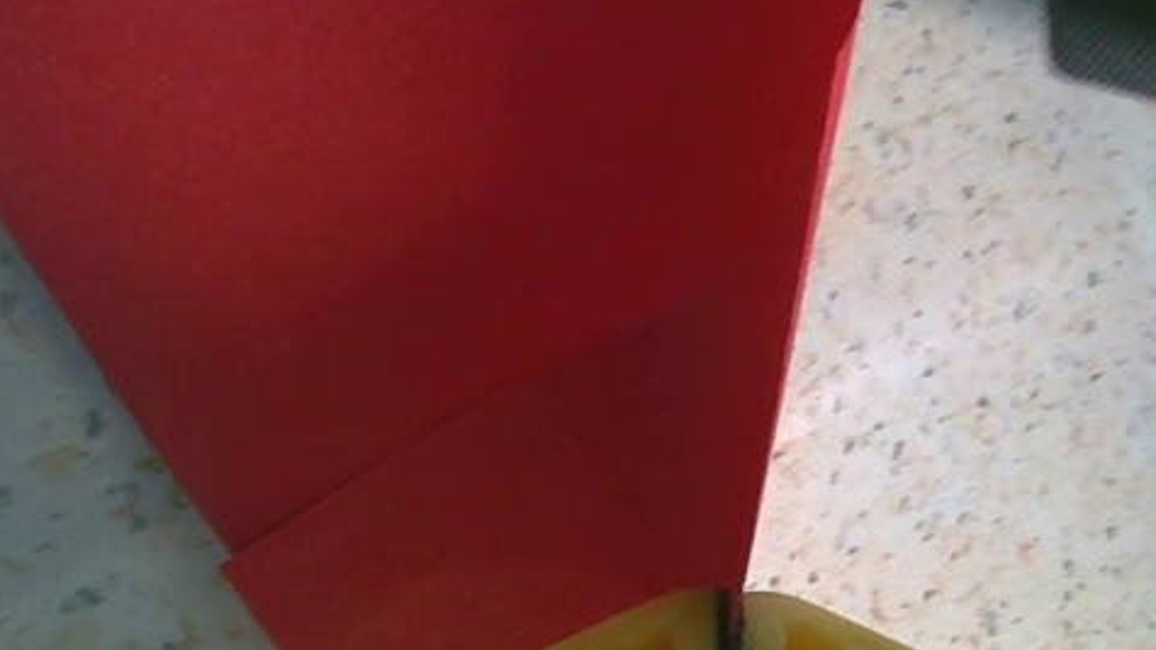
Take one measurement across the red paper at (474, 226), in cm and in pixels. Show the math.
True size ≈ 10.3 cm
Edges: (10, 226), (809, 226)
Size in the image = 809 − 10 = 799 px
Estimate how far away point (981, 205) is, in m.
0.184
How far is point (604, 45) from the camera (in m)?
0.129
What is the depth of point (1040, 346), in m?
0.196
